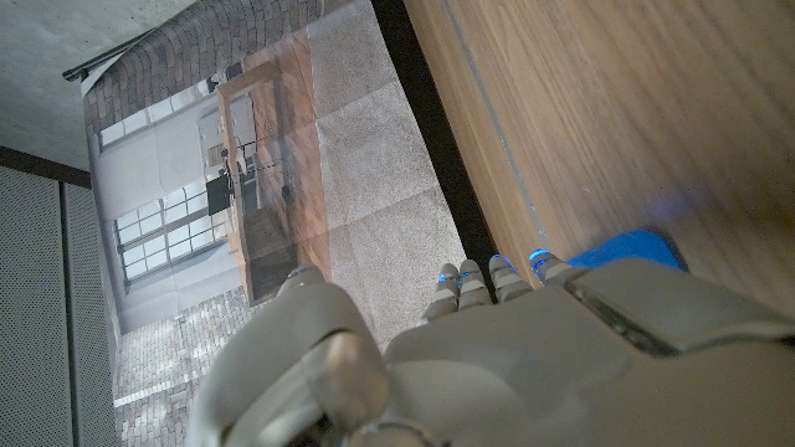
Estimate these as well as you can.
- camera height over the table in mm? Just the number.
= 106
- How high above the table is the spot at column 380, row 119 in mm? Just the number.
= 132
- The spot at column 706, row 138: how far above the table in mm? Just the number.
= 0
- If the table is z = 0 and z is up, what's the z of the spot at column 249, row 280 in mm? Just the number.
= 482
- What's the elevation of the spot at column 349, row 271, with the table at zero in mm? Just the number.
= 274
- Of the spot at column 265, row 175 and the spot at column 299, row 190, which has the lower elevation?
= spot at column 299, row 190
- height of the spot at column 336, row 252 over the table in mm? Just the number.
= 289
